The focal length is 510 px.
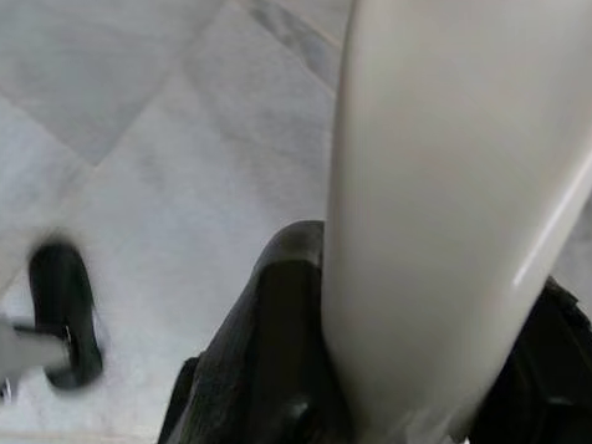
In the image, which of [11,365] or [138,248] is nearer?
[11,365]

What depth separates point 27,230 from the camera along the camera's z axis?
2.177 feet

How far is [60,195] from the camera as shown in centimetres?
65.9

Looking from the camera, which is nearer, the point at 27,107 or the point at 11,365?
the point at 11,365

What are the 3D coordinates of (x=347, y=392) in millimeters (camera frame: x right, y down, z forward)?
(6, 21, 64)

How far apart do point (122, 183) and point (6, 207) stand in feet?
0.515

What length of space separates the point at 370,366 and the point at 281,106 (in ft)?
2.000

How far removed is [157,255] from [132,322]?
0.094m

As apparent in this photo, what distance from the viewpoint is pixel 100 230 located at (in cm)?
66.0

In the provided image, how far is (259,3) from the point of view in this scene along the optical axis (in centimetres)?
63.9

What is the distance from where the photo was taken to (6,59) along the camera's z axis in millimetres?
651

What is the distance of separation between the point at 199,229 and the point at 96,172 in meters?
0.154

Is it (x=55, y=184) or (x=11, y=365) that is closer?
(x=11, y=365)

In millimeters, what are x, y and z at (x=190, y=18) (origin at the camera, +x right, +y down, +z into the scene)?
(-136, -264, 641)

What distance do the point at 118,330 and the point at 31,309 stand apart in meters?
0.112

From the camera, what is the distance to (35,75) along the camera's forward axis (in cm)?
65.0

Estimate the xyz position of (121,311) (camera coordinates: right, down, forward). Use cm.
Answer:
(-22.8, 11.6, 66.5)

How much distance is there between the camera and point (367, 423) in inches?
2.53

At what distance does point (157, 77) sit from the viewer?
646 mm

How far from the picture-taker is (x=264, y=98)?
2.122 feet
